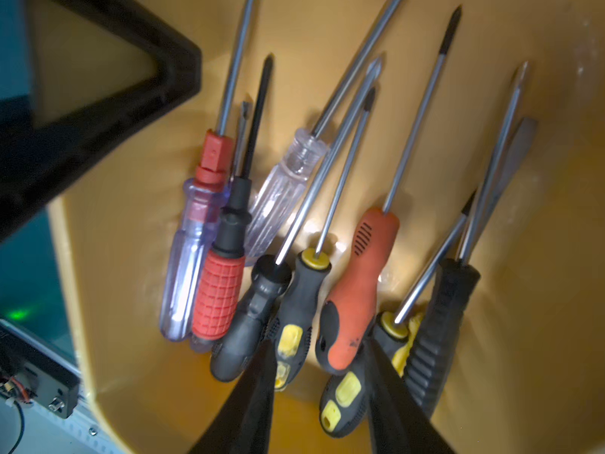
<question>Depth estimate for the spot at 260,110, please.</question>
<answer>Its depth is about 112 millimetres.</answer>
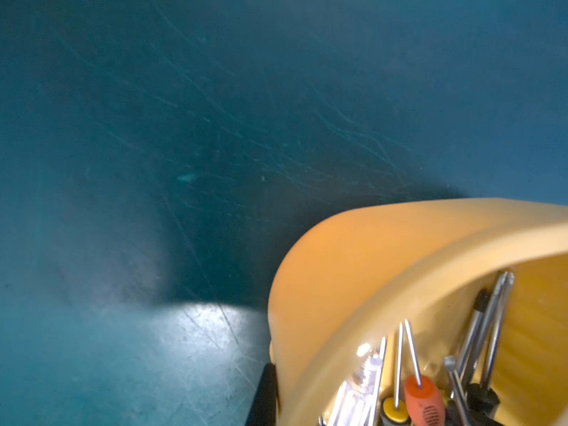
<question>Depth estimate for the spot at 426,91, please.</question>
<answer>Its depth is about 97 millimetres.</answer>
